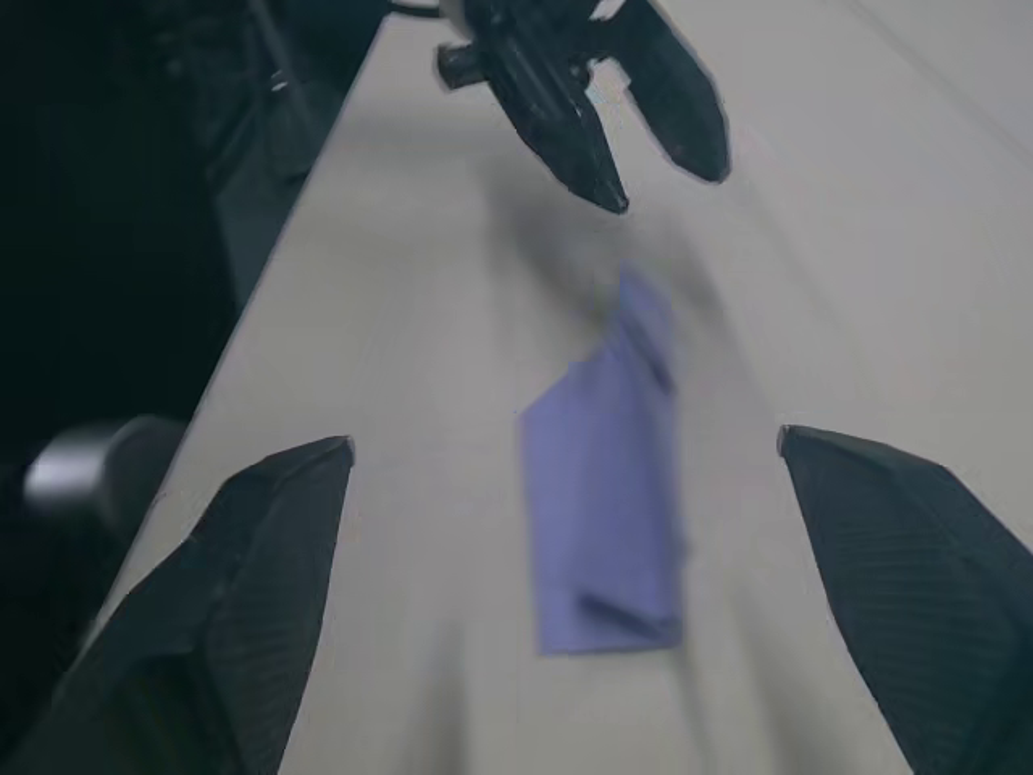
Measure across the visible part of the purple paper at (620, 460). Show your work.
Actual span ≈ 4.7 cm
Opposite edges: (523, 465), (673, 458)
Span in pixels = √((673 − 523)² + (465 − 458)²) = 150 px
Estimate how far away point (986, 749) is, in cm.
6.1
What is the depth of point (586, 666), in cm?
15.4
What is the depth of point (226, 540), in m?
0.07
